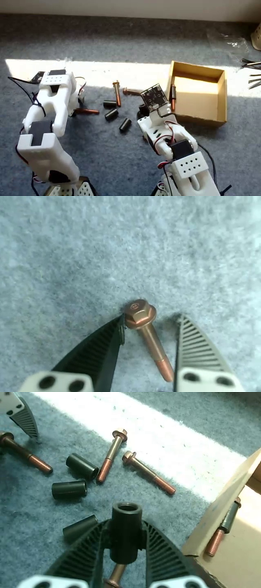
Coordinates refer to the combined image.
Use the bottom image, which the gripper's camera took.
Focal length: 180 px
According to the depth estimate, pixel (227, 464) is 0.247 meters from the camera.
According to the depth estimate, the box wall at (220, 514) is 0.163 meters from the camera.
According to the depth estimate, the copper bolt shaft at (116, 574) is 0.174 meters from the camera.
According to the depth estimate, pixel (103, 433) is 0.244 meters from the camera.
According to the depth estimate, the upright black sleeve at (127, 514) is 0.112 meters from the camera.
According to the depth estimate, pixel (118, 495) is 0.214 meters from the camera.
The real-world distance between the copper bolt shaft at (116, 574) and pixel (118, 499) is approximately 0.079 meters.
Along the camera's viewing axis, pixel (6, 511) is 0.193 meters out.
